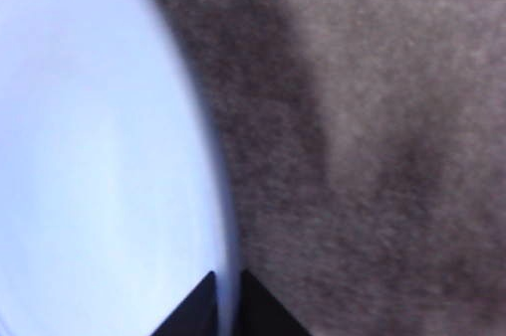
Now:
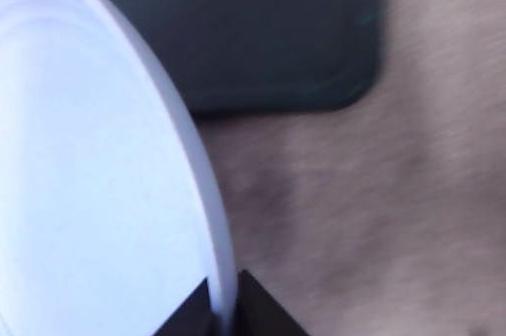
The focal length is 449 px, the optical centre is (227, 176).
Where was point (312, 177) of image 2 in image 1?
[474, 36]
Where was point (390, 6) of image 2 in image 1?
out of view
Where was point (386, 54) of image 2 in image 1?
out of view
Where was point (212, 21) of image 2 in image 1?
out of view
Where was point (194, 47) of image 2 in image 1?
out of view
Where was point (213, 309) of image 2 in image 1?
on the gripper
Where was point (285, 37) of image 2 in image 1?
out of view
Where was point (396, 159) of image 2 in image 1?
out of view
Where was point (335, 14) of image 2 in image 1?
out of view
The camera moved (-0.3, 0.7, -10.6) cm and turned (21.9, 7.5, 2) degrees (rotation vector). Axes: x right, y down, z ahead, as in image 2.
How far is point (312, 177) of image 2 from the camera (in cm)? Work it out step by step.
Match in image 1: (474, 36)
Lens distortion: small
Without the rotation = (474, 36) rotated by (-21.9, -7.5, -2) degrees = (392, 208)
Disparity in x = 392 - 312 = 80 px
Pixels from centre = 392 - 227 = 165 px
Depth = (focal length * move right - pixels from centre * move ahead) / disparity = (449 * (-0.3) - 165 * (-10.6)) / 80 = (-134.7 - (-1749)) / 80 = 1614.3 / 80 = 20.2 cm
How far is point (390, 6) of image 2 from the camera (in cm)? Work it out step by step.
Match in image 1: out of view, so can't triangulate
Depth ~ 20.1 cm
